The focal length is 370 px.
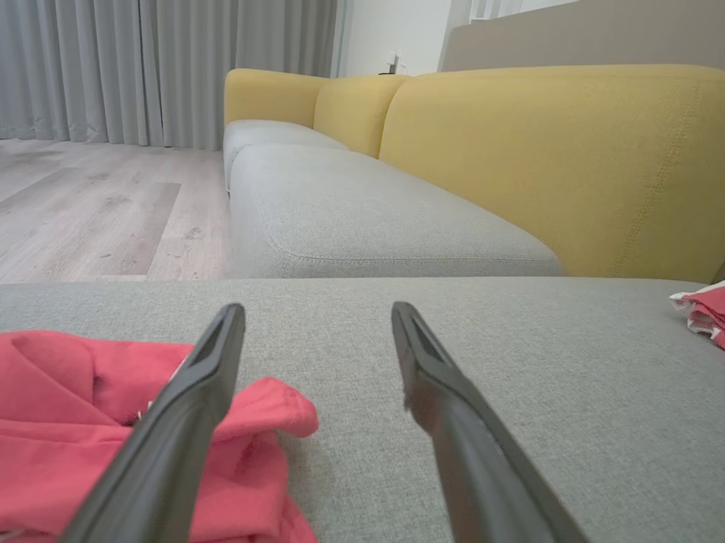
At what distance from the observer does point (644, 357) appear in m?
0.313

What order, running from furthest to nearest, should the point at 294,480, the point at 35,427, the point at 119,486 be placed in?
the point at 294,480
the point at 35,427
the point at 119,486

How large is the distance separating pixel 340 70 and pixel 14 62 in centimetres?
257.3

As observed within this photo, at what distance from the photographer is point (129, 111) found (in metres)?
2.936

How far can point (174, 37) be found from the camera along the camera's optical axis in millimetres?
2861

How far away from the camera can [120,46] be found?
274.1 cm

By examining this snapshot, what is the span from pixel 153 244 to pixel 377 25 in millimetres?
2073

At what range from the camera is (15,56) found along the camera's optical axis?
2495 millimetres

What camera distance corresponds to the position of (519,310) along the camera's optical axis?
35.9cm

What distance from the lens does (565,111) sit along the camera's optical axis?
0.793m

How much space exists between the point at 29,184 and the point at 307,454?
231.8cm

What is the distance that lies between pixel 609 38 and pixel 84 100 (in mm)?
3496

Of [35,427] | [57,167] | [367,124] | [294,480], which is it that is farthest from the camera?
[57,167]

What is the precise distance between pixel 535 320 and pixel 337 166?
0.839 metres

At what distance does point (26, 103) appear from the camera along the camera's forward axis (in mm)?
2635

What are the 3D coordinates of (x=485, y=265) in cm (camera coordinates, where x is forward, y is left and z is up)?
(63.2, -20.0, 1.0)

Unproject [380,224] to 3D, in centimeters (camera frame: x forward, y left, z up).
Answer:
(63.1, -2.9, 7.9)

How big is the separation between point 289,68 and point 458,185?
284.4 cm

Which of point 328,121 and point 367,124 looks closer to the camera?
point 367,124

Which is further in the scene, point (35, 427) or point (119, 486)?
point (35, 427)

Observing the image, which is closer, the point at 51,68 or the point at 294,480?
the point at 294,480

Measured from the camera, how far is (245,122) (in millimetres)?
2254

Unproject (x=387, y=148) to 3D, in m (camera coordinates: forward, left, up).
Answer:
(1.550, -0.101, 0.501)
